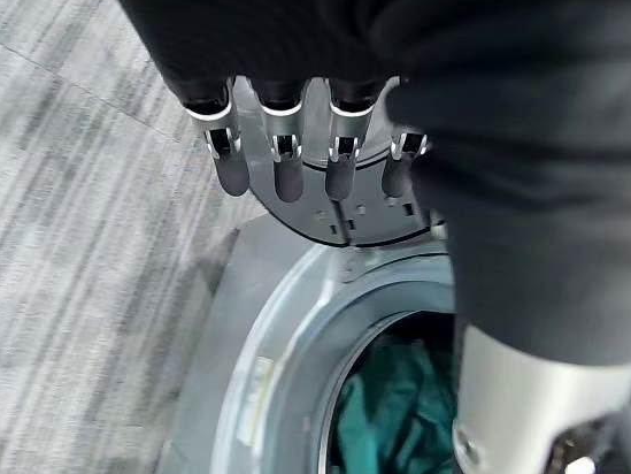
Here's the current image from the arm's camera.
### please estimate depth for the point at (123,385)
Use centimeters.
54.8 cm

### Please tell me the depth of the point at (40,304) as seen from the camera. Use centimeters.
49.9 cm

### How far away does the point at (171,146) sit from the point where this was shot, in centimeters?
63.0 cm

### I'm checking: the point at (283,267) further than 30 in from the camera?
no

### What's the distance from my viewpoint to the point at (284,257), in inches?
19.7 in

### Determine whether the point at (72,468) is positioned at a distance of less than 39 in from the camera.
yes

